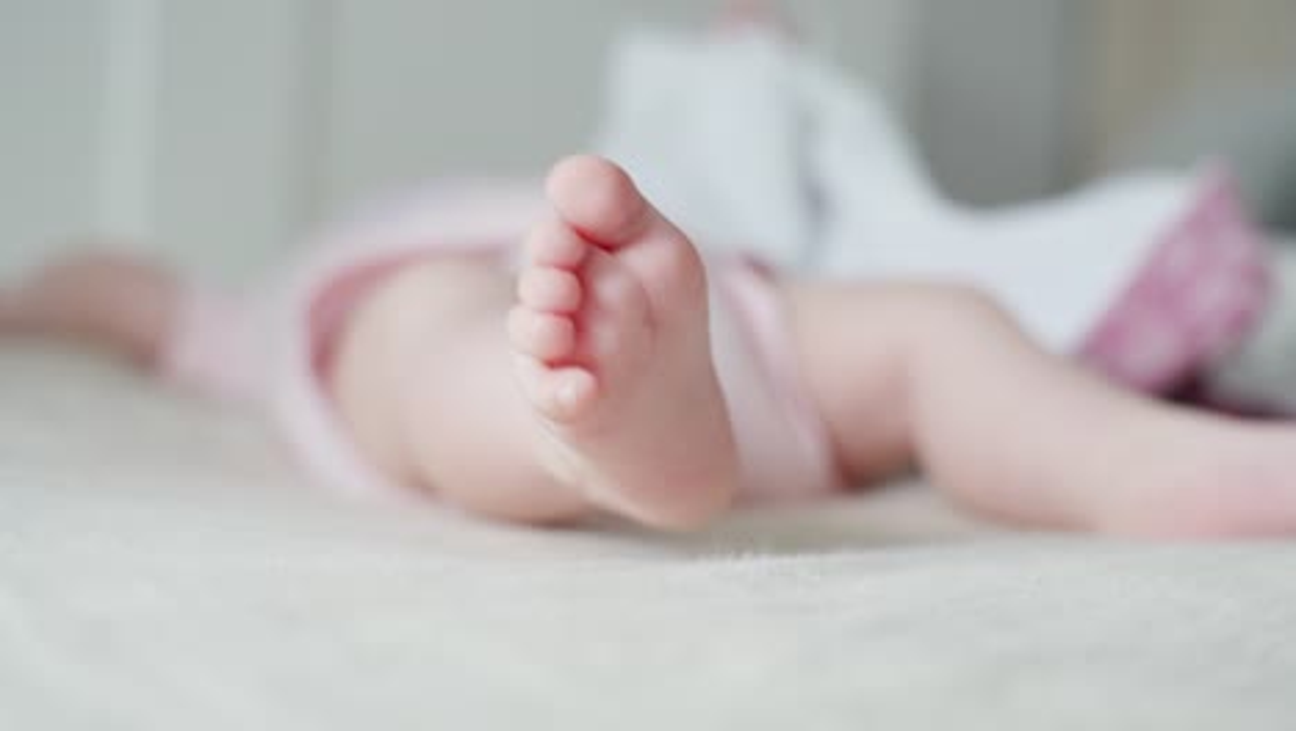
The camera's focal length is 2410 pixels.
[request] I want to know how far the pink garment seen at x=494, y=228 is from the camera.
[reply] It's 903 mm away.
